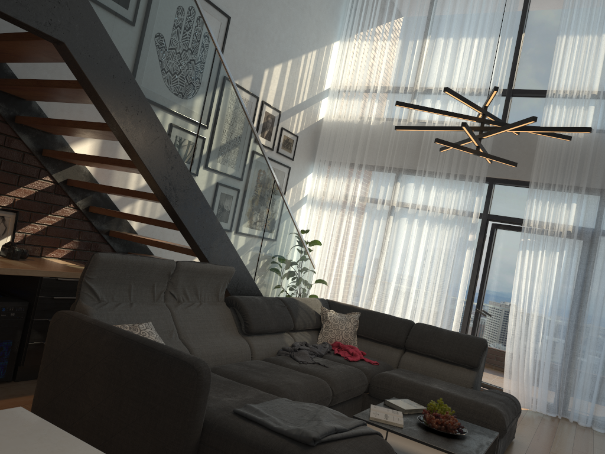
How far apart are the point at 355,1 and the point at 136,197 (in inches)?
195

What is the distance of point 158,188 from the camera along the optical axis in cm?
337

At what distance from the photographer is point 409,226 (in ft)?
21.3

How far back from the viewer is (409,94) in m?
6.73

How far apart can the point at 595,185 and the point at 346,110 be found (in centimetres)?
317

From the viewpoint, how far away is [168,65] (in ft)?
10.9

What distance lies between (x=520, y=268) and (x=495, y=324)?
91 cm

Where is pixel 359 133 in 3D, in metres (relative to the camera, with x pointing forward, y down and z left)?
(7.11, -1.26, -0.77)

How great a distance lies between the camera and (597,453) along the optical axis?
14.8 ft

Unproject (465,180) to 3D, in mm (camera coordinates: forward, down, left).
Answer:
(6227, -558, -1942)

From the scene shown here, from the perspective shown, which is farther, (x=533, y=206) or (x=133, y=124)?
(x=533, y=206)

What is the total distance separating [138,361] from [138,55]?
1.79 meters

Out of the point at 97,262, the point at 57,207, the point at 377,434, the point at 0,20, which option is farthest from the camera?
the point at 57,207

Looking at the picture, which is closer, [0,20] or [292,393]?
[292,393]

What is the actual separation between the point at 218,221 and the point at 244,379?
1.28 m

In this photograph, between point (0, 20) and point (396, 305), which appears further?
point (396, 305)

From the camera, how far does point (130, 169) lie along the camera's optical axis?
3.59m

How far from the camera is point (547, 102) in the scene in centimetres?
589

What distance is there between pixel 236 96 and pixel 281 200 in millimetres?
1109

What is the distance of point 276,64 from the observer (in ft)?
20.5

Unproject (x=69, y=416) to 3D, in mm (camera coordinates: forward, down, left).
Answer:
(2587, 935, 1151)

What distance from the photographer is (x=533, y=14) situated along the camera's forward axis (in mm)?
6392

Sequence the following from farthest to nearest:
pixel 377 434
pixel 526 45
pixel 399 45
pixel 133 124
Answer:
1. pixel 399 45
2. pixel 526 45
3. pixel 133 124
4. pixel 377 434
